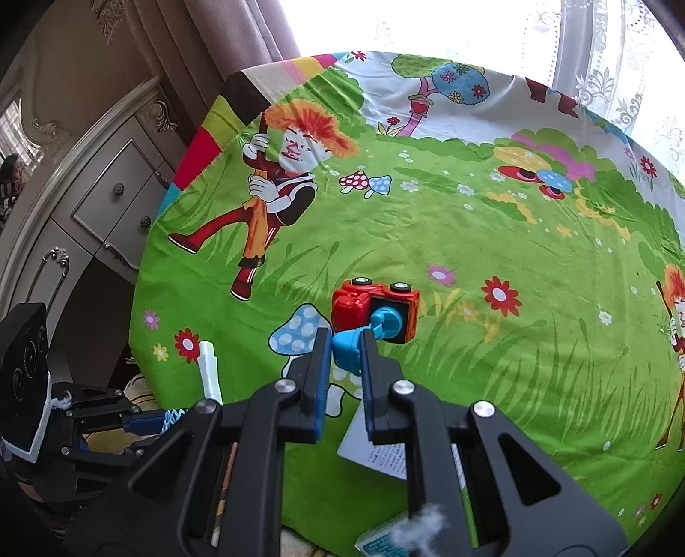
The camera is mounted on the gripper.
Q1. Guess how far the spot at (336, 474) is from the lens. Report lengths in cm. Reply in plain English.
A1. The estimated depth of the spot at (336, 474) from the camera is 14.8 cm.

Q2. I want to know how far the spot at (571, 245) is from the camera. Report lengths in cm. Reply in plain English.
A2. From the lens, the spot at (571, 245) is about 20.2 cm away.

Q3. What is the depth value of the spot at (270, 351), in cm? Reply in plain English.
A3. The range from the camera to the spot at (270, 351) is 20.6 cm.

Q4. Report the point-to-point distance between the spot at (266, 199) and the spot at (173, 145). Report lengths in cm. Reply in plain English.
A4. The distance of the spot at (266, 199) from the spot at (173, 145) is about 42.0 cm.

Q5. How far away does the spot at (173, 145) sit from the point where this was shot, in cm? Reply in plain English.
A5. The distance between the lens and the spot at (173, 145) is 47.2 cm.

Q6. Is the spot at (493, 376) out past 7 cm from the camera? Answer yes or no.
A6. yes

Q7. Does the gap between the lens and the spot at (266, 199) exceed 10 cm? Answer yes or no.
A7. yes

